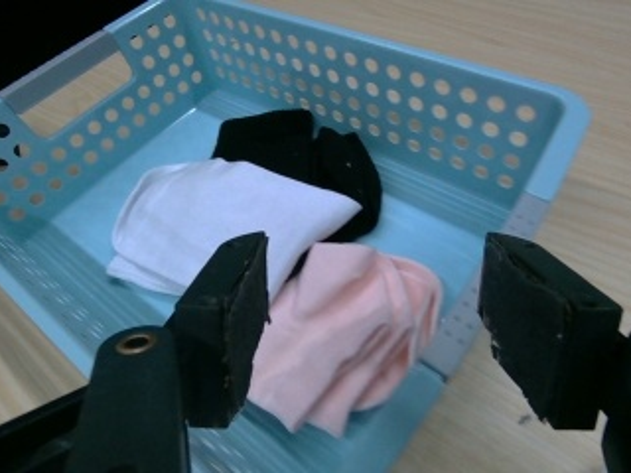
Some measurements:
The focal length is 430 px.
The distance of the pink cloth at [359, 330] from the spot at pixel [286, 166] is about 12.2 cm.
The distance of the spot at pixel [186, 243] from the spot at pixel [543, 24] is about 34.7 cm.
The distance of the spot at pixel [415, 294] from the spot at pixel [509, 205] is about 8.5 cm.
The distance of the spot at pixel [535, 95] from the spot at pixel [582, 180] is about 9.6 cm.
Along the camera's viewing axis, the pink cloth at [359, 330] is 20.1 cm out.
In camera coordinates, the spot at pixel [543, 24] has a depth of 35.9 cm.
